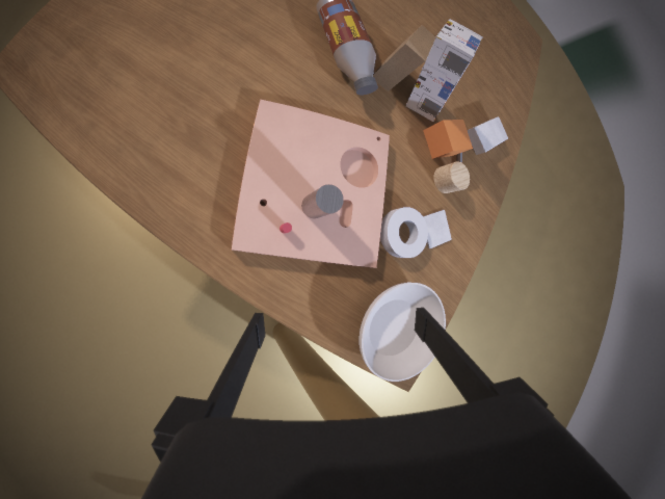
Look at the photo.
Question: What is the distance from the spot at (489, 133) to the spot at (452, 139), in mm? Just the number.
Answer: 140

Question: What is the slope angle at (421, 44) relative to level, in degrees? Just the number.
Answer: 0

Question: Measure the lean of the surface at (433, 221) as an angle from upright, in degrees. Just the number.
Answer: 90

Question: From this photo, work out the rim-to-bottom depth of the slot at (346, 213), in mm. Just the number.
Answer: 7

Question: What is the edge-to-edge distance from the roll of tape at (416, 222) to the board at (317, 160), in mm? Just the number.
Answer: 8

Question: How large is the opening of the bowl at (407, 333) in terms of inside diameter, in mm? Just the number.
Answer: 128

